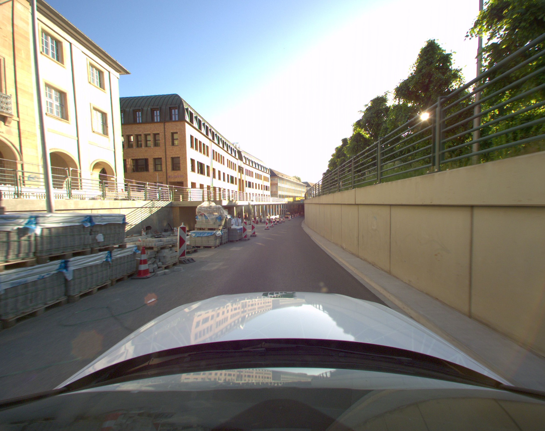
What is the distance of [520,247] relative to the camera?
7.01ft

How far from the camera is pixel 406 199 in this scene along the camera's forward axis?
3.90 m

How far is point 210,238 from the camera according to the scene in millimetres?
9574

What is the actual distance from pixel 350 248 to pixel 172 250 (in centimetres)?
613

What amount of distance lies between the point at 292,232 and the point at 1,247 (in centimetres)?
1599

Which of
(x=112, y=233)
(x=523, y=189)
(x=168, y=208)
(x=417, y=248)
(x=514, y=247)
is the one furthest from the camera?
(x=168, y=208)

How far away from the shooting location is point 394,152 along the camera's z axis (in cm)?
456

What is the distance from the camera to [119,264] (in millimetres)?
4844

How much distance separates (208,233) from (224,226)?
1.64m

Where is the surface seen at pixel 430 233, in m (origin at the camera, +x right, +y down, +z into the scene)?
(2.59, 0.31, 3.43)

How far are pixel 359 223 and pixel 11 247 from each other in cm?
751

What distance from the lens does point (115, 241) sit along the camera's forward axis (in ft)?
15.3

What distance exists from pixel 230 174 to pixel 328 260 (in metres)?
49.6

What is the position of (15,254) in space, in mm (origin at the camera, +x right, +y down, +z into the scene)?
(-3871, 589, 3024)

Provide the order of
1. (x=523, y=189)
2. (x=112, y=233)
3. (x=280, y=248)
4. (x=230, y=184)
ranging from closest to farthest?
(x=523, y=189), (x=112, y=233), (x=280, y=248), (x=230, y=184)

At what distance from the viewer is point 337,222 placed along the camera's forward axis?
9.27 metres

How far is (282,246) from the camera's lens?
10.1m

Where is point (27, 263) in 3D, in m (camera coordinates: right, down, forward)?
(-3.94, 0.76, 3.23)

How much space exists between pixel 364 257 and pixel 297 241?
19.8 ft

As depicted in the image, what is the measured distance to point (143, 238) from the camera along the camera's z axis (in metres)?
5.82

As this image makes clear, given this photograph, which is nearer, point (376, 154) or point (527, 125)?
point (527, 125)

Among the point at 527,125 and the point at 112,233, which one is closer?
the point at 527,125

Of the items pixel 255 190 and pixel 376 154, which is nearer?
pixel 376 154
